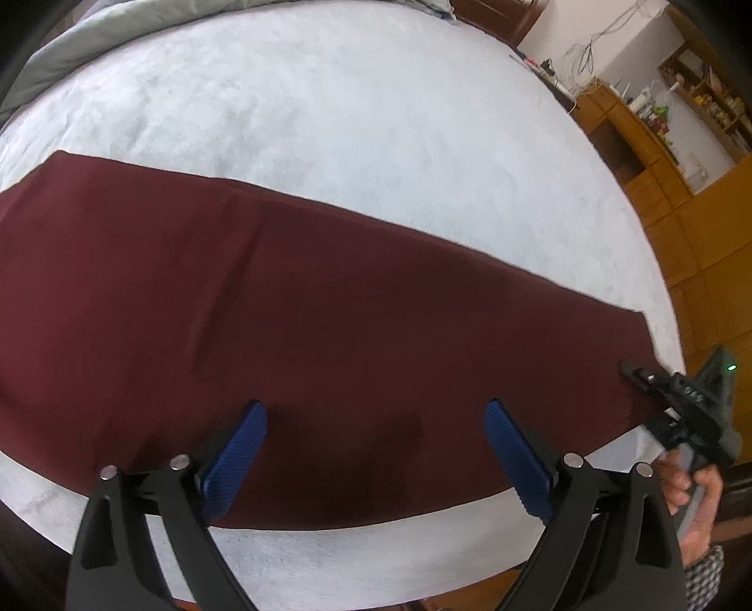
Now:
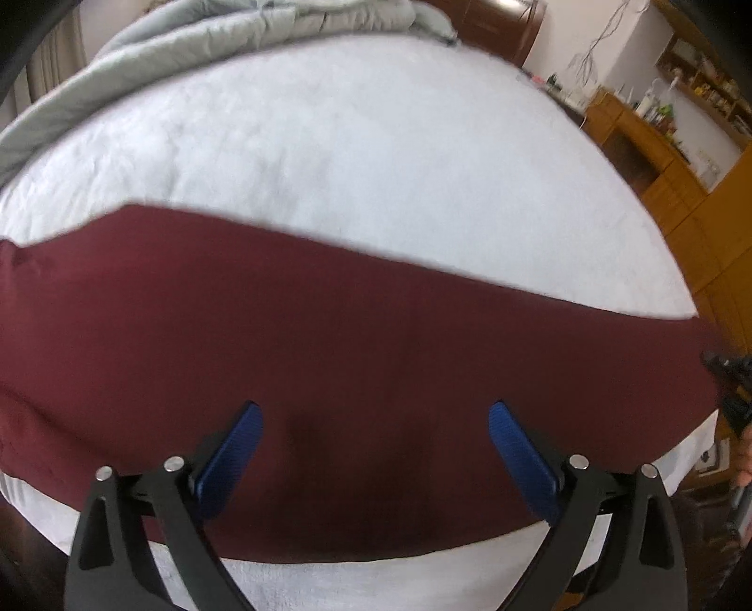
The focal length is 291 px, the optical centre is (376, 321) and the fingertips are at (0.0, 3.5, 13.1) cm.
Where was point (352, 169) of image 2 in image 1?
[324, 121]
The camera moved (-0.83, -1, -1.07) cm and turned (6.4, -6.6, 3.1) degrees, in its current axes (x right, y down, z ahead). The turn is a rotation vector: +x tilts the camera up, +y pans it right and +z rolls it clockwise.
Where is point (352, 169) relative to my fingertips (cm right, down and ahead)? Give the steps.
In image 1: (324, 121)
Lens distortion: too large to triangulate
Depth ≈ 25.8 cm
Right of the camera ≈ -2.3 cm
Down from the camera ≈ -15.0 cm
From the fingertips = (right, down, depth) - fingertips = (-2.3, -15.0, 25.8) - (0.0, 3.5, 13.1) = (-2.3, -18.5, 12.7) cm
Would the fingertips close on that exact spot? no
